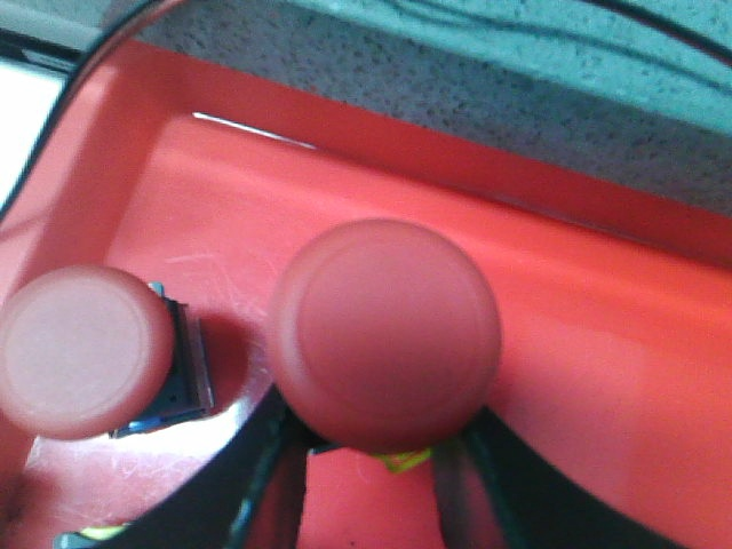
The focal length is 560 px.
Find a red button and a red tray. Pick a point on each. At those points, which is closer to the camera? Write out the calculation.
Red button: at (384, 326), depth ≈ 8.3 cm
Red tray: at (613, 383), depth ≈ 21.4 cm
Depths: 8.3 < 21.4
Closer: red button
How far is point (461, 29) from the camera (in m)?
0.137
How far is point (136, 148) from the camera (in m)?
0.209
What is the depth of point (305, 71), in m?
0.167
